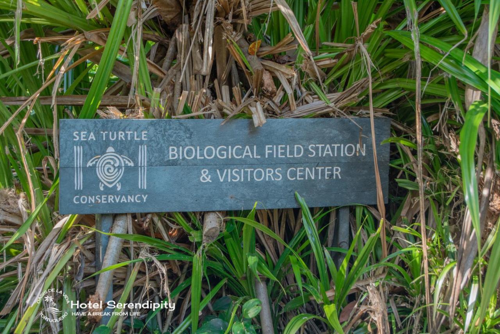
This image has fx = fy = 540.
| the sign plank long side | 119 cm |
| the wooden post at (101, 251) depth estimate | 198 cm |
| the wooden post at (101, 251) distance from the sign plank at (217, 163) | 53 cm |
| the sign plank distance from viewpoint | 197 cm |
